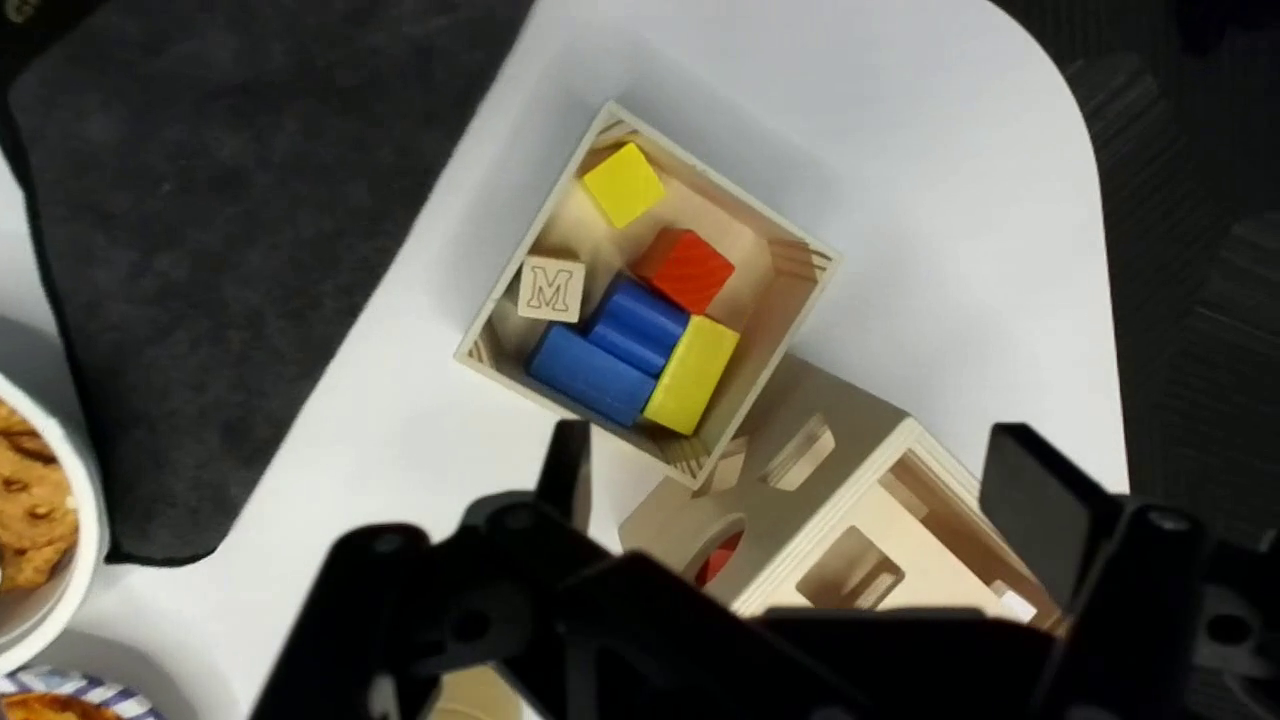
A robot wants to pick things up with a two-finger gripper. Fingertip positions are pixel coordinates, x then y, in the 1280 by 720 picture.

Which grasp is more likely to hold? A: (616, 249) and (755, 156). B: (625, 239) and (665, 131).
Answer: B

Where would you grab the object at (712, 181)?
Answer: [[615, 240], [688, 131]]

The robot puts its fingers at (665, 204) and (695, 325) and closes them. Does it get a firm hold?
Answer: Yes

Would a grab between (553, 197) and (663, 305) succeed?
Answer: No

